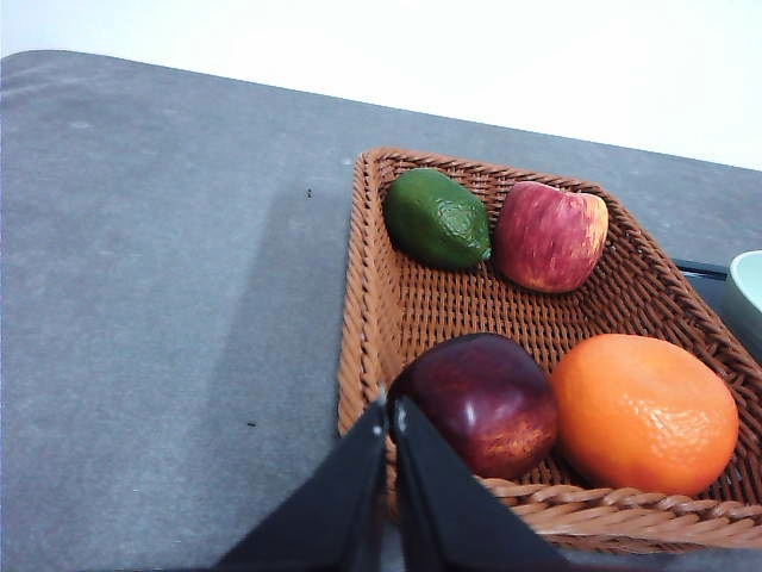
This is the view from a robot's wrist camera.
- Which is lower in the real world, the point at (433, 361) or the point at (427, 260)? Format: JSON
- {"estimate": "point at (427, 260)"}
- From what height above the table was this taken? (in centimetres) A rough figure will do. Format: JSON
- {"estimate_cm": 21}
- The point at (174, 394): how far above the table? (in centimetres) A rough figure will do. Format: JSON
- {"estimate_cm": 0}
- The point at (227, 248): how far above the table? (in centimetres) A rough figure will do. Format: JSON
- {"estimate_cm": 0}
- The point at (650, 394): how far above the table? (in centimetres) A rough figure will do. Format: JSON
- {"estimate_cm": 7}
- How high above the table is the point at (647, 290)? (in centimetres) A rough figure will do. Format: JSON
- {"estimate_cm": 5}
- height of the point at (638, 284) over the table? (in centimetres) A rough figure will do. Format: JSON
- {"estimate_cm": 5}
